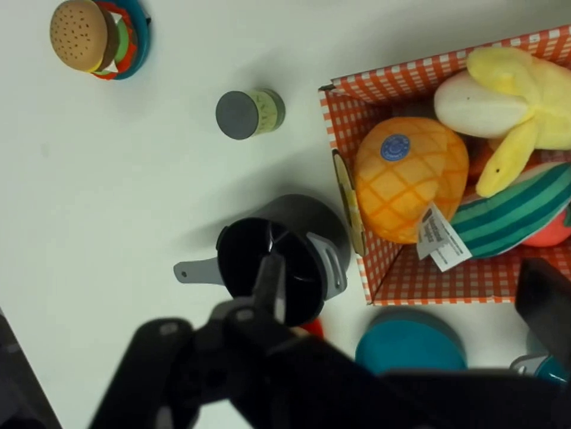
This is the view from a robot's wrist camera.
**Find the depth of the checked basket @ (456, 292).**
0.330 m

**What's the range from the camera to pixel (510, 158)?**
0.281 m

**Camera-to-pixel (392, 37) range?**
0.384 m

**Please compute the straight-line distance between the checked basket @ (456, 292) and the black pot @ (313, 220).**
0.139 m

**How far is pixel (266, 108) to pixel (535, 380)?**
0.350 m

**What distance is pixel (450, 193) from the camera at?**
0.309 m

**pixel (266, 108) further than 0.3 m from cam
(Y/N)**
Y

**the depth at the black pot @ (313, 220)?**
0.402 m

